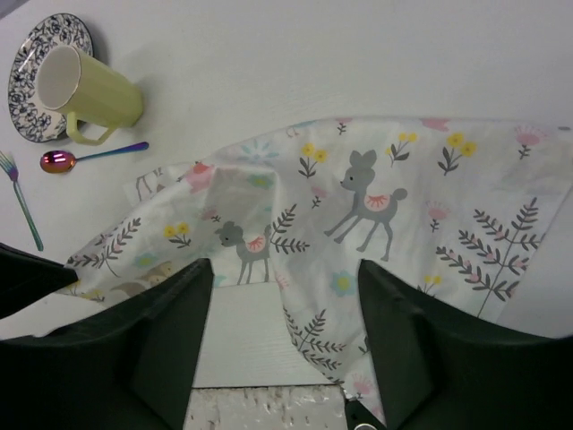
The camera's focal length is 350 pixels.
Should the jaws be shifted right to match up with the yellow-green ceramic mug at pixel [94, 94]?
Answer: no
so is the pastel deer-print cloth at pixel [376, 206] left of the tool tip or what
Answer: no
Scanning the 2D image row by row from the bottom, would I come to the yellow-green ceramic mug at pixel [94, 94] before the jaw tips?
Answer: no
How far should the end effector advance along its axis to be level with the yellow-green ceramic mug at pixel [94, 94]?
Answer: 30.7 centimetres
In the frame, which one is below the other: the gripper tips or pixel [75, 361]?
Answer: pixel [75, 361]
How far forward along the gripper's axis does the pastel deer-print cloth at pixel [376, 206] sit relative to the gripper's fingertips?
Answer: 16.2 centimetres
